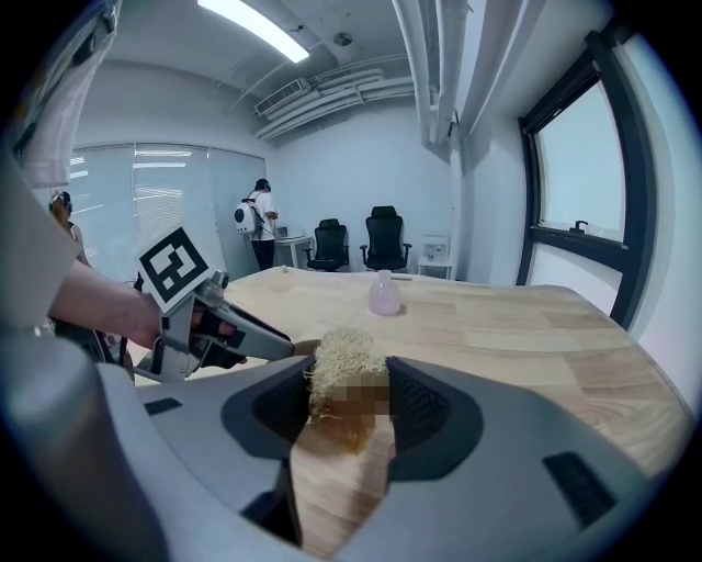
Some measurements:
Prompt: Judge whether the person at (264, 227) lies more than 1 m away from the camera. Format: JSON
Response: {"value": true}

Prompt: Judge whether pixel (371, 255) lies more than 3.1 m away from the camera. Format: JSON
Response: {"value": false}

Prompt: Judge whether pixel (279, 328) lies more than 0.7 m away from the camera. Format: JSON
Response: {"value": false}

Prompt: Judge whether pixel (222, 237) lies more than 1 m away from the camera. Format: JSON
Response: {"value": true}

